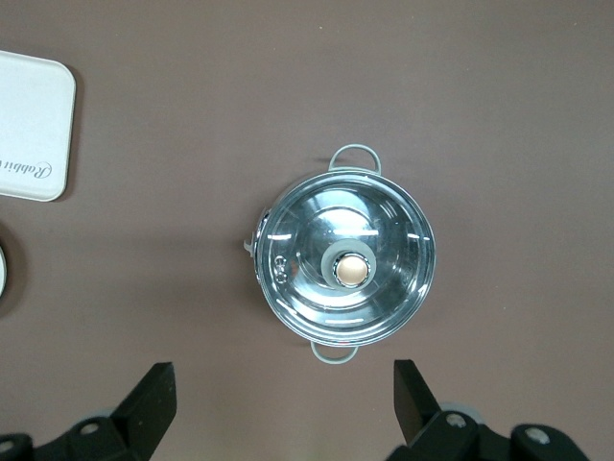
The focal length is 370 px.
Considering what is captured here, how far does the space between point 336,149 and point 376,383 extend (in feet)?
1.361

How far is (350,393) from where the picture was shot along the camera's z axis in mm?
659

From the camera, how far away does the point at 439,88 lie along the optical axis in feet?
1.974

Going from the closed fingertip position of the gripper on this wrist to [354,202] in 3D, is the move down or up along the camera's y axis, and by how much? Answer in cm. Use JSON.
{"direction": "up", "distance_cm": 10.5}

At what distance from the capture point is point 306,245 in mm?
570

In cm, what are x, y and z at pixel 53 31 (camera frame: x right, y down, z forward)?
(-39.7, -31.1, 57.1)

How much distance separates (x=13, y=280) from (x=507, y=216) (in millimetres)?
839

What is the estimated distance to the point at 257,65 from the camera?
0.588m

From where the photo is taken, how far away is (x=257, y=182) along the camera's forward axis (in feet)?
2.002

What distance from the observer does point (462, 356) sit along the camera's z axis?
658 mm

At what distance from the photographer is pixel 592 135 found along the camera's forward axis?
61.9 centimetres

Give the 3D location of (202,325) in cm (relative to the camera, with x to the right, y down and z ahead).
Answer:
(-18.3, 16.0, 63.5)

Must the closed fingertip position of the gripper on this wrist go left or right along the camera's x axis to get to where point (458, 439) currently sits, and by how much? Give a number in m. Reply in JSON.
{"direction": "right", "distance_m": 0.050}

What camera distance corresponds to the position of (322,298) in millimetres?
563

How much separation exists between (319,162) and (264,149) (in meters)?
0.093

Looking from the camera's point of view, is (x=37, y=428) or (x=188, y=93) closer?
(x=188, y=93)

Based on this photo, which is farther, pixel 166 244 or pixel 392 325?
pixel 166 244

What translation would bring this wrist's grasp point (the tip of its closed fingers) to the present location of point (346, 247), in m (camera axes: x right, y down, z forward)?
(0.056, -0.041, 0.291)

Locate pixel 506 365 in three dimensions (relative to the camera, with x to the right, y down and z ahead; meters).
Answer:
(0.354, 0.240, 0.662)

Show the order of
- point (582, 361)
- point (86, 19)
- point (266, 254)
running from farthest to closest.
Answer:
point (582, 361), point (86, 19), point (266, 254)

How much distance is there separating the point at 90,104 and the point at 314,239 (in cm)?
41.6

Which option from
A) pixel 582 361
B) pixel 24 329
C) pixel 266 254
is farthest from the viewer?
pixel 582 361

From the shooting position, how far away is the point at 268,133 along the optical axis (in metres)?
0.601

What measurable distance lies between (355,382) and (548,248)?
41.0cm

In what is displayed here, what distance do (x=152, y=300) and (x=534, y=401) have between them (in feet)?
2.323

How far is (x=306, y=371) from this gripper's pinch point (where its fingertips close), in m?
0.522
